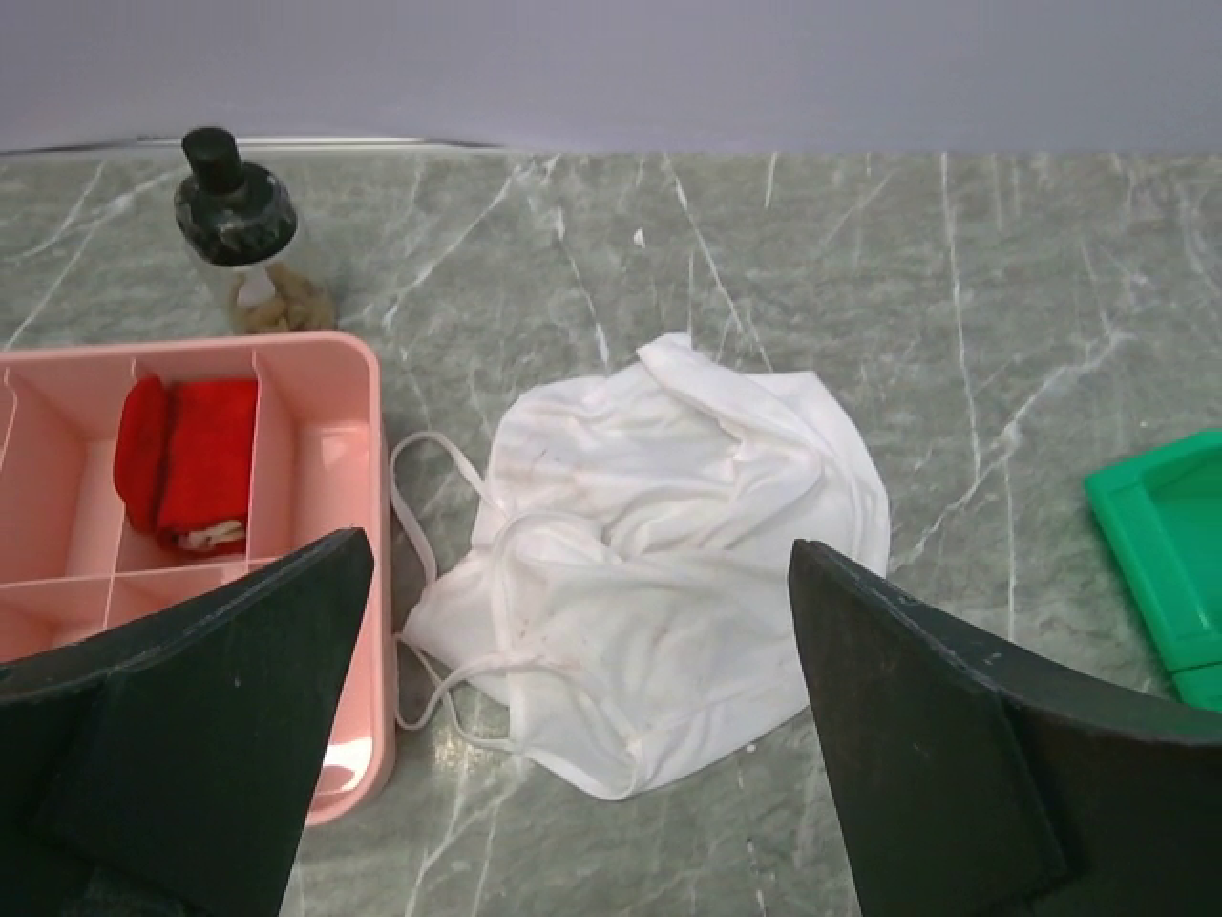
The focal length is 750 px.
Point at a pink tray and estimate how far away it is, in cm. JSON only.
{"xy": [298, 486], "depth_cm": 43.3}
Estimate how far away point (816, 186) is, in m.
0.593
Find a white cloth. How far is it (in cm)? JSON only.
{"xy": [613, 606], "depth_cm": 39.3}
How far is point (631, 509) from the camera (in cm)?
42.7
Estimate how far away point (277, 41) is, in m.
0.497
